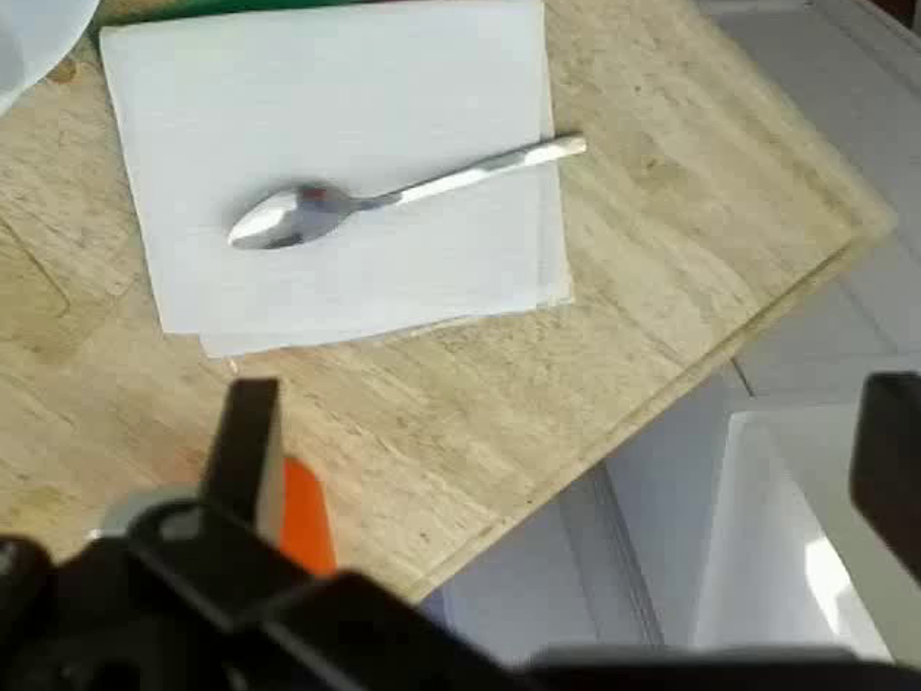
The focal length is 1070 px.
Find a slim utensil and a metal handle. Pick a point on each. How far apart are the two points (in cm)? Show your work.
Slim utensil: pixel (299, 212), depth ≈ 43.6 cm
Metal handle: pixel (526, 156), depth ≈ 43.2 cm
Gap across the image ≈ 9.5 cm
Depth gap = 43.6 − 43.2 = 0.4 cm
Total distance = √(gap across the image² + depth gap²) = √(9.5² + 0.4²) = 9.5 cm
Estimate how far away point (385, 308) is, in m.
0.474
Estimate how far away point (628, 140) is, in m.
0.436
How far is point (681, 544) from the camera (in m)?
0.795
